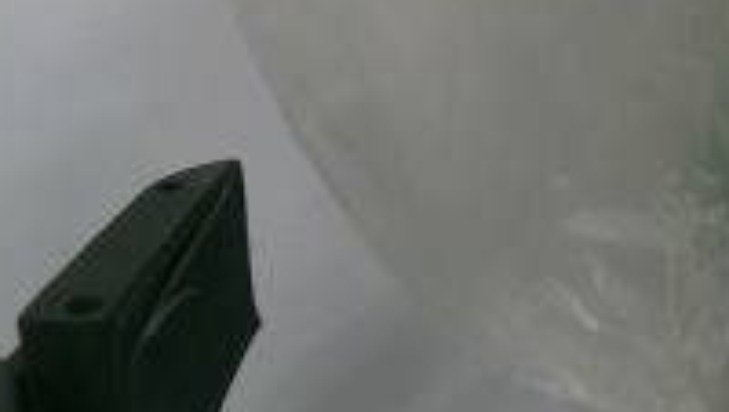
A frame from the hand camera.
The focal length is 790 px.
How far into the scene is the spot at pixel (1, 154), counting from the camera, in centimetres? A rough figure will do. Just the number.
17
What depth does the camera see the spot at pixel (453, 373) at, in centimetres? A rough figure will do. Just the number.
15
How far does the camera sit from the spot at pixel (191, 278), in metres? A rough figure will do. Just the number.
0.08
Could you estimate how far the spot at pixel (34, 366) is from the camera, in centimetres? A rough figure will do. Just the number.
7
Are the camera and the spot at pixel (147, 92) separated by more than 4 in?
yep
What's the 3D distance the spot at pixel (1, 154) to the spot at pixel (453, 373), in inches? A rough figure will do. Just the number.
4
